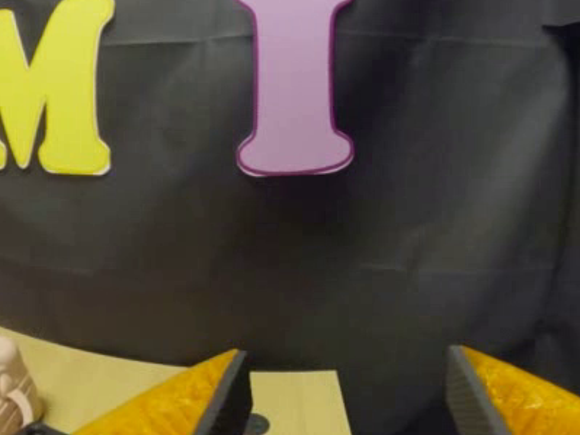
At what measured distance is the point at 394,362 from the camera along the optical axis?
29.59 inches

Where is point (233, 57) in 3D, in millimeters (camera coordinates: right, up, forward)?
(-83, 244, 588)

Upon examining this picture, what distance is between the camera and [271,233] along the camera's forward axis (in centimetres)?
67.2

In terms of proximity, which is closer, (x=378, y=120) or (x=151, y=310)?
(x=378, y=120)

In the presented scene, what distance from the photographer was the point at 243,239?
0.68 meters

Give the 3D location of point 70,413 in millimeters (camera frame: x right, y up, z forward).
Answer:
(-349, -358, 595)

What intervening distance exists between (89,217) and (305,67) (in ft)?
1.39

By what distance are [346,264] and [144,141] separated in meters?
0.36

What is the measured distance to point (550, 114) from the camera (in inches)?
25.06

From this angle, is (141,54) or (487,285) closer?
(141,54)

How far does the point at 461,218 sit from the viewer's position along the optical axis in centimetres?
68.1

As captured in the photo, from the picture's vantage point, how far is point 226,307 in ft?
2.34

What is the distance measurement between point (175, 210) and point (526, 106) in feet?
1.89

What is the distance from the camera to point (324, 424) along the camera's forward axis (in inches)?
23.80

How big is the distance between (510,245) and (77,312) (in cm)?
75.3

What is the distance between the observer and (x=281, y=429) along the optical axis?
0.59 meters

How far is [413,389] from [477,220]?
377 millimetres

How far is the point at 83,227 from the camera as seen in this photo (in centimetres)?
68.4

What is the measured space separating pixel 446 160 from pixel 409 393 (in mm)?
489

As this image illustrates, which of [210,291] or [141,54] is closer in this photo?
[141,54]

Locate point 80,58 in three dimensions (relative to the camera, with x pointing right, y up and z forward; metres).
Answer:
(-0.334, 0.260, 0.617)
